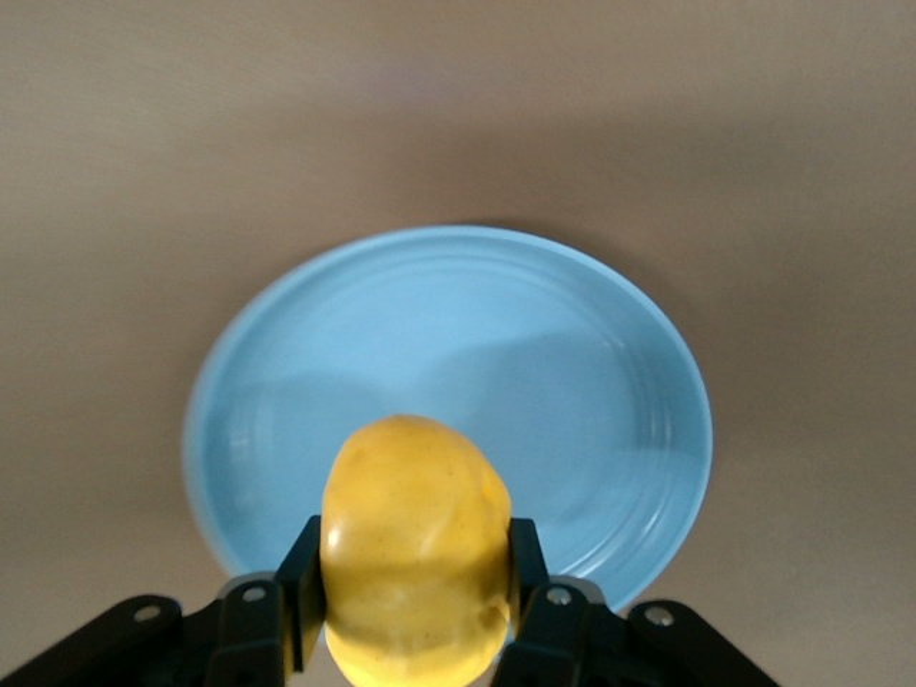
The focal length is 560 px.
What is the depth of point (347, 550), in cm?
12.8
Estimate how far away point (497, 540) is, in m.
0.136
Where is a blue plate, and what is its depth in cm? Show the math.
Pixel: (504, 335)
Edges: (196, 385), (711, 431)
Apparent size = √((711 - 196)² + (431 - 385)²) = 517 px
Actual size ≈ 19.0 cm
Depth = focal length · actual size / apparent size = 560 · 19.0 / 517 = 20.6 cm
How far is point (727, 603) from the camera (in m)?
0.272
